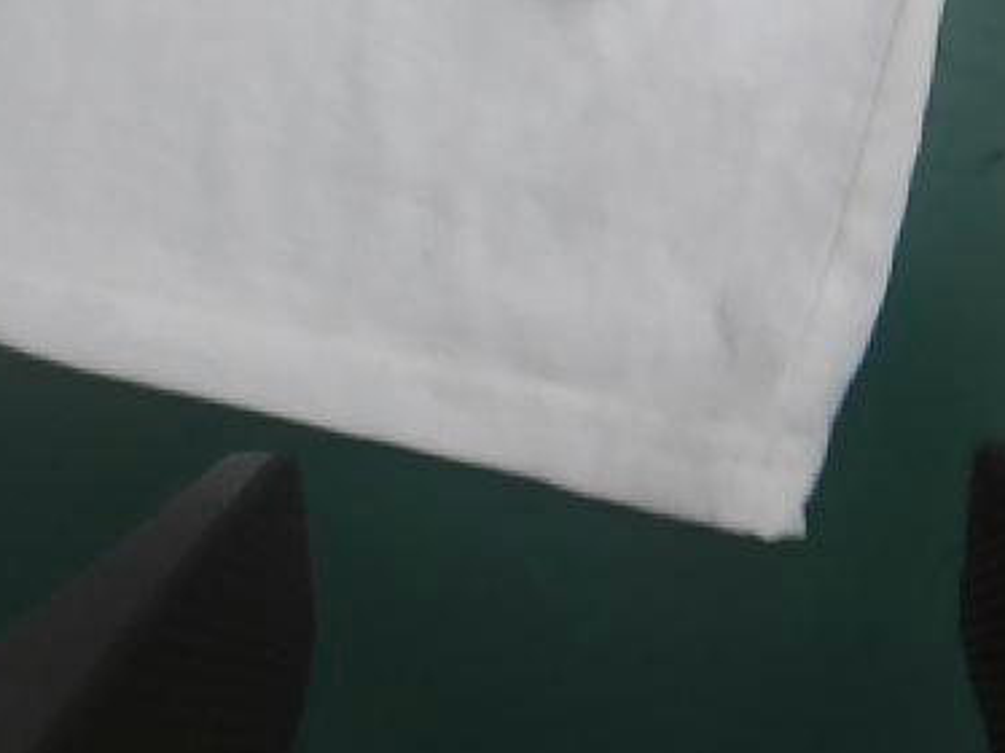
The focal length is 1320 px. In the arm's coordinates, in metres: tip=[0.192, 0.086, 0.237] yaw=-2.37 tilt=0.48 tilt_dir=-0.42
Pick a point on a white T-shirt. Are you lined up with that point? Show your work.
White T-shirt: at (385, 25)
Where the gripper would land: (746, 413)
Error right in the picture ~ -0.079 m
Error up in the picture ~ 0.080 m
Picture right, in the arm's axes = (cos(yaw), sin(yaw)) = (cos(-2.37), sin(-2.37)) = (-0.717, -0.697)
Picture up, in the arm's axes = (-sin(yaw), cos(yaw)) = (0.697, -0.717)
Move = error right * picture right + error up * picture up = -0.079 * (-0.717, -0.697) + 0.080 * (0.697, -0.717) = (0.112, -0.002) m
New position = tip + move = (0.192, 0.086) + (0.112, -0.002) = (0.304, 0.084) m
Distance to move = sqrt(0.112**2 + (-0.002)**2) = 0.112 m
Lined up (within 0.02 m)? 0.112 >= 0.02, so no
